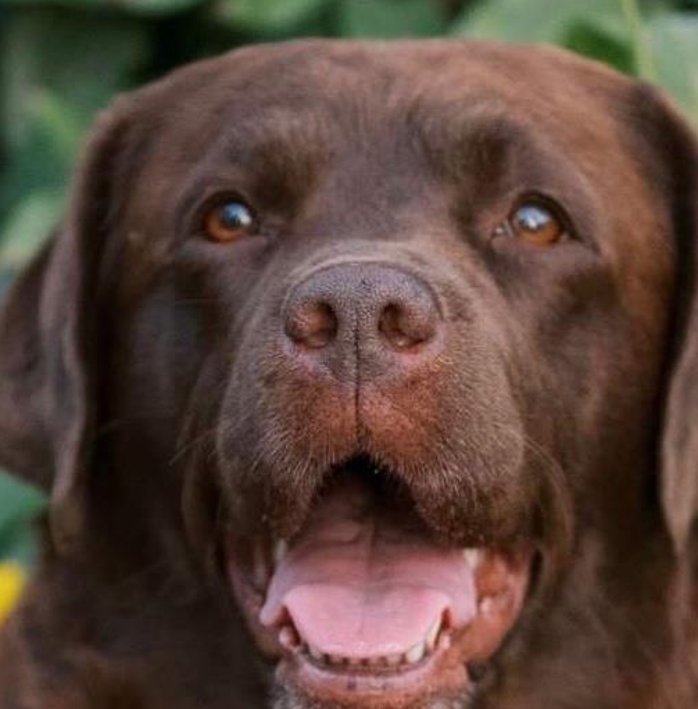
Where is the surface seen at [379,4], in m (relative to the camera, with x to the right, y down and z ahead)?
(0.06, -0.63, 4.21)

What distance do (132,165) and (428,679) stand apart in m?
0.79

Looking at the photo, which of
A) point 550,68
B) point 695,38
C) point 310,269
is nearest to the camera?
point 310,269

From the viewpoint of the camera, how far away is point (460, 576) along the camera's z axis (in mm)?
2641

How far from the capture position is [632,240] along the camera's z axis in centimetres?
281

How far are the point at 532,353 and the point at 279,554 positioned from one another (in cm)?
37

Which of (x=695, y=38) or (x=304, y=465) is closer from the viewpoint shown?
(x=304, y=465)

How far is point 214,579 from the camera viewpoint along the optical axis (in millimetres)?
2751

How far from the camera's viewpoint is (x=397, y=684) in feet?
8.35

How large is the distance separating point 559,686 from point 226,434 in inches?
22.6

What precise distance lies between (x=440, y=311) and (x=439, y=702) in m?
0.46

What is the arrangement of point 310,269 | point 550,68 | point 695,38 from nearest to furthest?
point 310,269 → point 550,68 → point 695,38

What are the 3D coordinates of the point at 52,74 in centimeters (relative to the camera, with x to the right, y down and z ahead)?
(-55, -52, 435)

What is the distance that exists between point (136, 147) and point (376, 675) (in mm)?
792

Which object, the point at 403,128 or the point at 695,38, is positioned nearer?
the point at 403,128

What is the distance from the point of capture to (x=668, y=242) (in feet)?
9.45

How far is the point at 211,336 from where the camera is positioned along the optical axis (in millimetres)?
2743

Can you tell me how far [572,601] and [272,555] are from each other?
379 mm

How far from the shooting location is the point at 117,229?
9.58 feet

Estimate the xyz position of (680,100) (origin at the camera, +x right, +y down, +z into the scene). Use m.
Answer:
(0.50, -0.38, 3.53)

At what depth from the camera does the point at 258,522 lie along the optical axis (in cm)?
256

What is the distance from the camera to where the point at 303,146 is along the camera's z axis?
274cm
